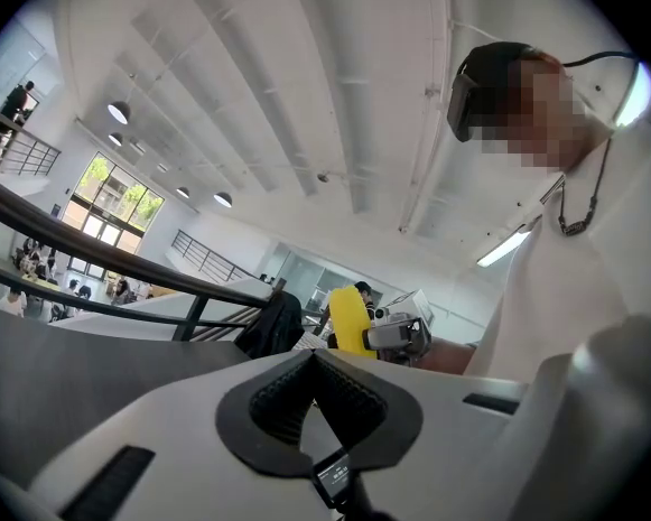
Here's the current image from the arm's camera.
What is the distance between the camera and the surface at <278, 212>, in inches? 191 inches
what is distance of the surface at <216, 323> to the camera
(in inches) 35 inches
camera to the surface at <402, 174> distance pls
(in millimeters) 2724 millimeters
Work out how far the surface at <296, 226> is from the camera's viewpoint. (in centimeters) 471 centimeters
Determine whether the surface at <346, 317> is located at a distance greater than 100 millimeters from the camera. yep
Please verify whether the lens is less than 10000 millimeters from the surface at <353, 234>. yep
